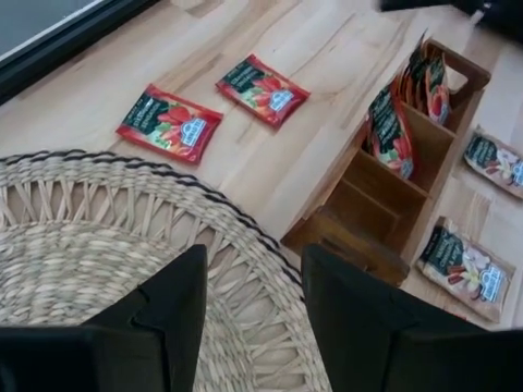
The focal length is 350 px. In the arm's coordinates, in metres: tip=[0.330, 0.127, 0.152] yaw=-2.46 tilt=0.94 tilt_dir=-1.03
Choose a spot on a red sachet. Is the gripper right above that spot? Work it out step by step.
Red sachet: at (168, 124)
Going straight down, the gripper lands at: (198, 347)
Error right in the picture ≈ -0.035 m
Error up in the picture ≈ 0.177 m
Picture right, in the arm's axes = (cos(yaw), sin(yaw)) = (cos(-2.46), sin(-2.46)) = (-0.777, -0.630)
Picture up, in the arm's axes = (-sin(yaw), cos(yaw)) = (0.630, -0.777)
Move = error right * picture right + error up * picture up = -0.035 * (-0.777, -0.630) + 0.177 * (0.630, -0.777) = (0.139, -0.115) m
Target = tip + move = (0.330, 0.127) + (0.139, -0.115) = (0.469, 0.012) m
Distance to move = sqrt(0.139^2 + (-0.115)^2) = 0.180 m
Lined up (within 0.02 m)? 0.180 >= 0.02, so no
